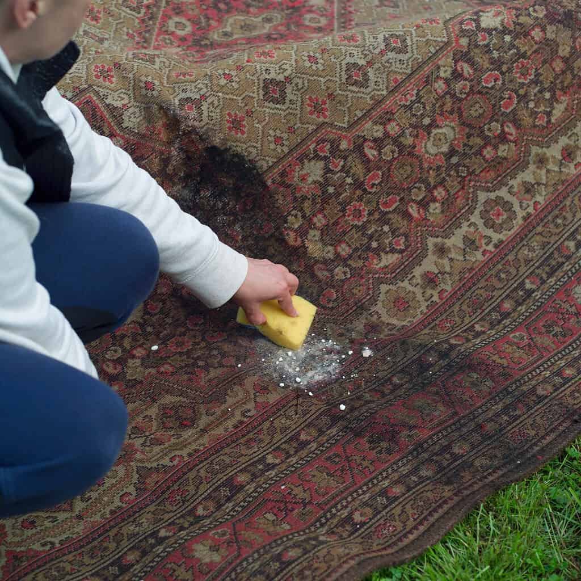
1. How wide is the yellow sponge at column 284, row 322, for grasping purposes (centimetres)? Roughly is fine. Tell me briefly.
Roughly 8 cm.
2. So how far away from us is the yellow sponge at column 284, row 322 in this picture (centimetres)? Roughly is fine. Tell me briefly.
Somewhere near 161 cm.
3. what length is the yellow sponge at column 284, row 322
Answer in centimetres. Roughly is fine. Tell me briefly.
Around 11 cm long.
